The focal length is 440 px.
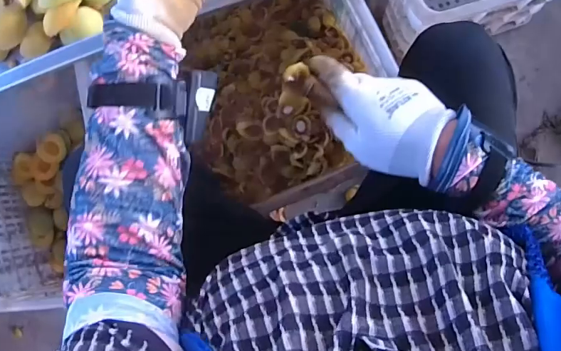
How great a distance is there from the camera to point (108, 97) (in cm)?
33.5

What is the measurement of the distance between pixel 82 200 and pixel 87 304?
8.9 cm

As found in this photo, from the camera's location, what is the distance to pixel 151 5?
1.079 ft

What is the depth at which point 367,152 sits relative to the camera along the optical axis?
0.378m

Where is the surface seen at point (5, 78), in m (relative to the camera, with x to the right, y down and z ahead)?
(-0.348, -0.110, 0.467)

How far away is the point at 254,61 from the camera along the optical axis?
701 mm

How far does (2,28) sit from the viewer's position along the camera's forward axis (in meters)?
0.464

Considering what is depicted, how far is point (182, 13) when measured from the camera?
36.1 cm

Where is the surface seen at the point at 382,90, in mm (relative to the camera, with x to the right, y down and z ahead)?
(89, -71, 369)

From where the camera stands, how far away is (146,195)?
341mm

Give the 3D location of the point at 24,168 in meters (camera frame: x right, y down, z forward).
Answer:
(-0.520, 0.004, 0.791)

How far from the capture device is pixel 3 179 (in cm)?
79.1

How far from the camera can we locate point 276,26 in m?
0.748
